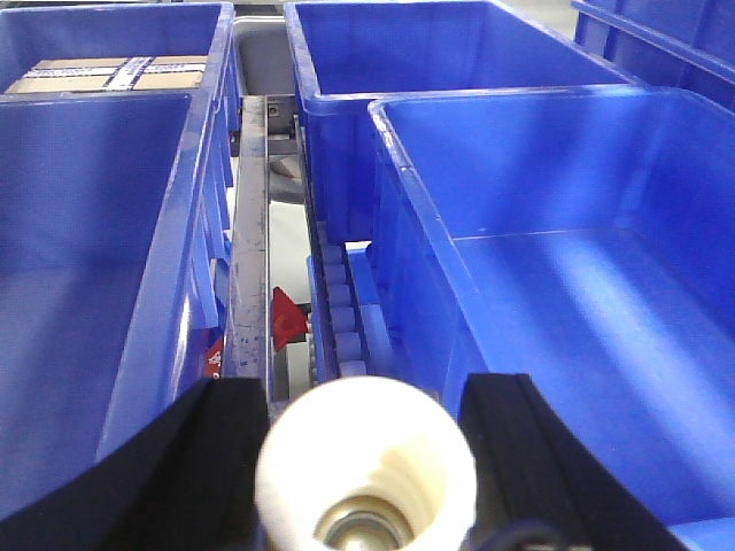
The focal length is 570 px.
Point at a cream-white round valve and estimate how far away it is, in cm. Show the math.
Location: (365, 470)
Edge pixels: (257, 463), (473, 463)
Span in pixels = 473 - 257 = 216 px
Actual span ≈ 3.6 cm
Distance from the camera = focal length × actual span / span in pixels = 570 × 3.6 / 216 = 9.5 cm
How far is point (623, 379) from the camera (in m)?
0.464
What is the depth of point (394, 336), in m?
0.493
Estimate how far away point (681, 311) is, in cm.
53.0
